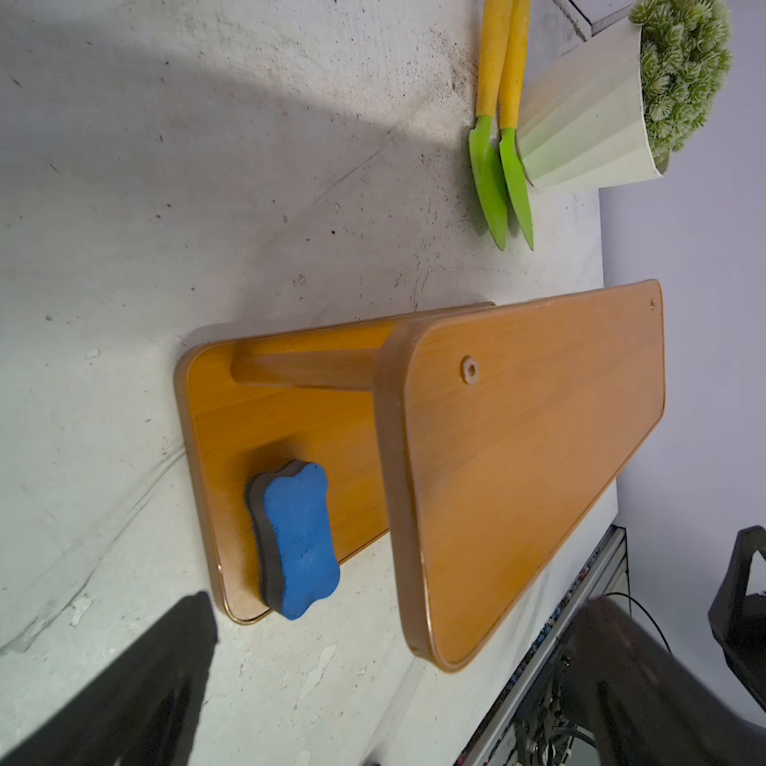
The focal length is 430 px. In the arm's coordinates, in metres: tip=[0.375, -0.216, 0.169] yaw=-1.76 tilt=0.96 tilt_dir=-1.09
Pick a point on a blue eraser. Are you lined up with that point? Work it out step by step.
Blue eraser: at (286, 496)
Spot straight below the gripper: (155, 512)
Gap right in the picture: about 0.050 m
Gap up in the picture: about 0.004 m
Picture right, in the arm's axes = (cos(yaw), sin(yaw)) = (cos(-1.76), sin(-1.76)) = (-0.188, -0.982)
Picture up, in the arm's axes = (-sin(yaw), cos(yaw)) = (0.982, -0.188)
Move = gap right * picture right + gap up * picture up = 0.050 * (-0.188, -0.982) + 0.004 * (0.982, -0.188) = (-0.005, -0.050) m
New position = tip + move = (0.375, -0.216) + (-0.005, -0.050) = (0.370, -0.266) m
Length of the move = sqrt((-0.005)^2 + (-0.050)^2) = 0.050 m
Lined up (within 0.02 m)? 0.050 >= 0.02, so no
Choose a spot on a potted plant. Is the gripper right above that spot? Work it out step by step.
Potted plant: at (618, 105)
Spot straight below the gripper: (155, 512)
Gap right in the picture: about 0.319 m
Gap up in the picture: about 0.288 m
Picture right, in the arm's axes = (cos(yaw), sin(yaw)) = (cos(-1.76), sin(-1.76)) = (-0.188, -0.982)
Picture up, in the arm's axes = (-sin(yaw), cos(yaw)) = (0.982, -0.188)
Move = gap right * picture right + gap up * picture up = 0.319 * (-0.188, -0.982) + 0.288 * (0.982, -0.188) = (0.223, -0.367) m
New position = tip + move = (0.375, -0.216) + (0.223, -0.367) = (0.598, -0.583) m
Length of the move = sqrt(0.223^2 + (-0.367)^2) = 0.429 m
Lined up (within 0.02 m)? 0.429 >= 0.02, so no
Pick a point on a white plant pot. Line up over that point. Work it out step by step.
White plant pot: at (584, 142)
Spot straight below the gripper: (155, 512)
Gap right in the picture: about 0.334 m
Gap up in the picture: about 0.278 m
Picture right, in the arm's axes = (cos(yaw), sin(yaw)) = (cos(-1.76), sin(-1.76)) = (-0.188, -0.982)
Picture up, in the arm's axes = (-sin(yaw), cos(yaw)) = (0.982, -0.188)
Move = gap right * picture right + gap up * picture up = 0.334 * (-0.188, -0.982) + 0.278 * (0.982, -0.188) = (0.210, -0.380) m
New position = tip + move = (0.375, -0.216) + (0.210, -0.380) = (0.585, -0.596) m
Length of the move = sqrt(0.210^2 + (-0.380)^2) = 0.434 m
Lined up before the move (within 0.02 m)? 0.434 >= 0.02, so no
